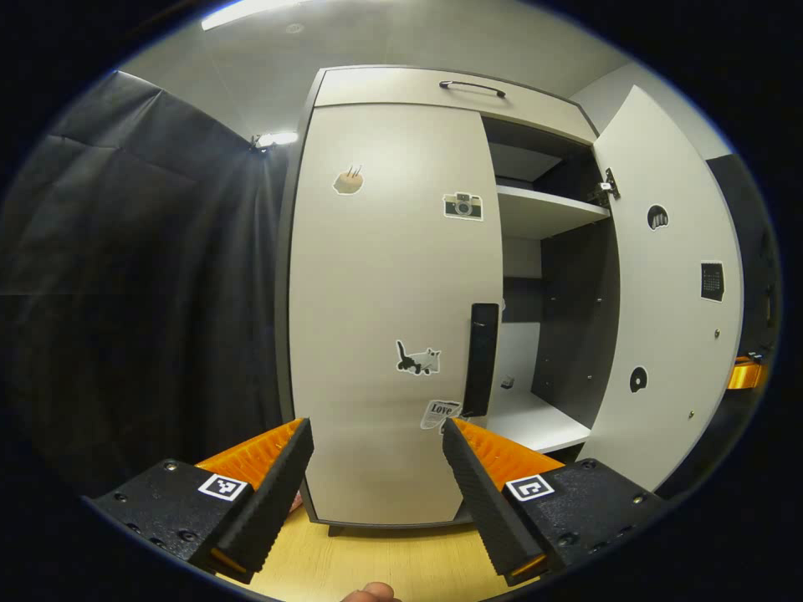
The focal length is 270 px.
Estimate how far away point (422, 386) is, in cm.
29.9
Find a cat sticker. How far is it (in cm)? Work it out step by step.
Position in the image: (418, 364)
Edge pixels: (398, 355), (439, 365)
Size in pixels = √((439 − 398)² + (365 − 355)²) = 42 px
Actual size ≈ 5.0 cm
Depth = focal length × actual size / size in pixels = 270 × 5.0 / 42 = 32.1 cm
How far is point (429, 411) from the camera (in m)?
0.300
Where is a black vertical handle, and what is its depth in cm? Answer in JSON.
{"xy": [485, 310], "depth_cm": 25.8}
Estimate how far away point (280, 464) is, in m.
0.090
